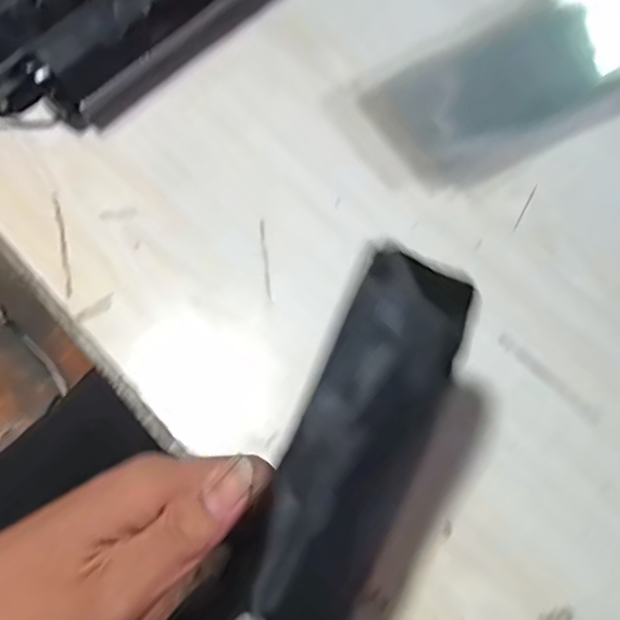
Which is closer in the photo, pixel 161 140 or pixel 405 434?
pixel 405 434

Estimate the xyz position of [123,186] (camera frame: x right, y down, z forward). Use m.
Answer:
(-0.124, -0.083, 0.410)

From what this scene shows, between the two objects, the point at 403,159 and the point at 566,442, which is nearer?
the point at 566,442

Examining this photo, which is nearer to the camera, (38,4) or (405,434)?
(405,434)

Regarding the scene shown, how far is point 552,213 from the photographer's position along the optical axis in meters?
0.399

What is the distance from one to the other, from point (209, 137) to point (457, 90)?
0.181 metres

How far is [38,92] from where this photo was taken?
0.413 meters

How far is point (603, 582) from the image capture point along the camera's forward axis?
32.4 cm

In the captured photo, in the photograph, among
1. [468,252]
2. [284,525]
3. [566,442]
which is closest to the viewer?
[284,525]

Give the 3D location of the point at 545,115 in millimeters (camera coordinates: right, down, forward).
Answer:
(169, -139, 417)

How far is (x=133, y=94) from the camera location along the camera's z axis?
1.396 feet

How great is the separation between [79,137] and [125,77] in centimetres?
5.3

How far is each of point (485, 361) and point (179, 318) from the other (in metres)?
0.193

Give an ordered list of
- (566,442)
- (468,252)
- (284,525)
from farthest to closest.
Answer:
(468,252) > (566,442) > (284,525)

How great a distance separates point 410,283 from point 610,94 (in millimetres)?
291

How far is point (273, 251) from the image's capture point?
1.288 feet

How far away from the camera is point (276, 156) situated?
414mm

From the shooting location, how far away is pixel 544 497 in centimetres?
33.8

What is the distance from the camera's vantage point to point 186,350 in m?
0.378

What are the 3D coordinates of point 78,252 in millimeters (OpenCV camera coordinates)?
(-150, -37, 401)

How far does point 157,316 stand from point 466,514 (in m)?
0.223

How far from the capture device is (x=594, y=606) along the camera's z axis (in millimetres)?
320

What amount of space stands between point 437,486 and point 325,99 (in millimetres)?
276
